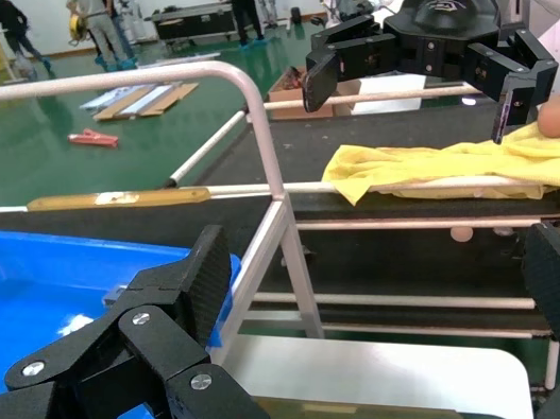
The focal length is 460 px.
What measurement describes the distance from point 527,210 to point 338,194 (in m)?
0.491

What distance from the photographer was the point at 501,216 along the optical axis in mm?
1077

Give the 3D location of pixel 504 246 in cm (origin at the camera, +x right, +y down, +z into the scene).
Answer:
(77.7, 12.9, 151.0)

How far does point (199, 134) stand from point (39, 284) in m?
4.233

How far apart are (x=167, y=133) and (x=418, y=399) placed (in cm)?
453.0

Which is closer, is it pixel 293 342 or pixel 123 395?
pixel 123 395

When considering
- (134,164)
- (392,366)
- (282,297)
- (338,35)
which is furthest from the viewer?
(134,164)

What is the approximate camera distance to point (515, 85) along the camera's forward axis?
23.6cm

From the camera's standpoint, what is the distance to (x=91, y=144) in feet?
15.656

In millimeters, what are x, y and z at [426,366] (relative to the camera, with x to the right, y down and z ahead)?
(243, 262, 737)

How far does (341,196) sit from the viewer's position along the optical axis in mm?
1253

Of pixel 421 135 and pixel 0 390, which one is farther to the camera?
pixel 421 135

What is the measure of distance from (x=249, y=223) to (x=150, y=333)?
669 millimetres

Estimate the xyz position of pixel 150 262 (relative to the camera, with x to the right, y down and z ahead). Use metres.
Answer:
(-0.161, 0.068, 0.614)

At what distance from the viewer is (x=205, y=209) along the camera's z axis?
0.832 metres

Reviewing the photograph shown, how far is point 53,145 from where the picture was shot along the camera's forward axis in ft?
15.780

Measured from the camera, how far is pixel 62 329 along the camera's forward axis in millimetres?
596

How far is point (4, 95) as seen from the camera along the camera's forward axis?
2.892 feet

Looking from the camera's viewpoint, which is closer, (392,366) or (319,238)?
(392,366)

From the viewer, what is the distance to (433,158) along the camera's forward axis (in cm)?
120.7

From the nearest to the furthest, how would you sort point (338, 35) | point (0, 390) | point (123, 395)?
point (123, 395), point (338, 35), point (0, 390)

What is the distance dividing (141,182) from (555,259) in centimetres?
402.1

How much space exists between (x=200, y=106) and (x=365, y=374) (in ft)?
16.716
